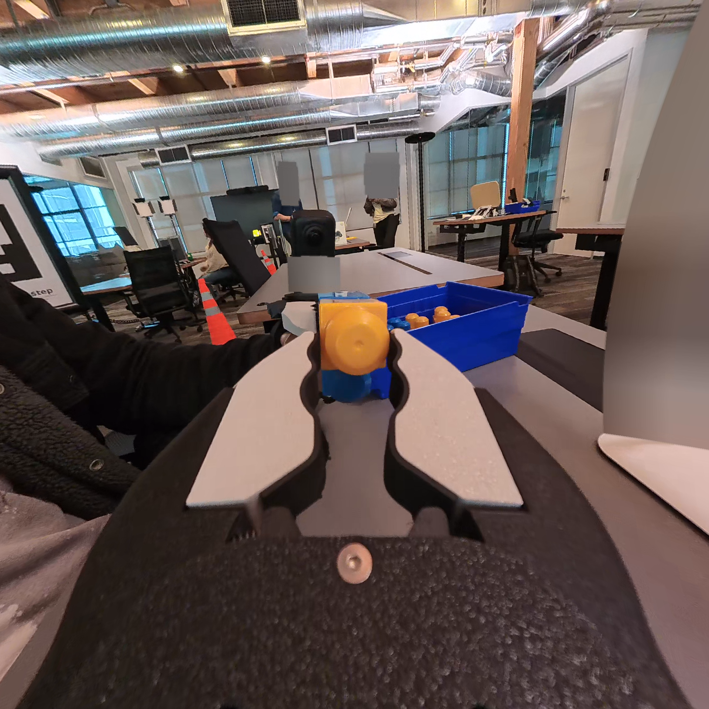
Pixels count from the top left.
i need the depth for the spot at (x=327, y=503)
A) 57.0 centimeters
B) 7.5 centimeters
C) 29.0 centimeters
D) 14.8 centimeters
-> C)
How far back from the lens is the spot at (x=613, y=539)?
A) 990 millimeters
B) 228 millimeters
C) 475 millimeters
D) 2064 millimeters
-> B)
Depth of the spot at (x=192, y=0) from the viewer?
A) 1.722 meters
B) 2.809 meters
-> B)
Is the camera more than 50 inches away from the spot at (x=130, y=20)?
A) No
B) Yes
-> B)
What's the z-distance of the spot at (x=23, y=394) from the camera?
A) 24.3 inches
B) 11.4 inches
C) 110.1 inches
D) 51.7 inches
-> B)
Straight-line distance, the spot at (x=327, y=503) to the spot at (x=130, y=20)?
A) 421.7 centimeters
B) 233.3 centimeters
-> A)
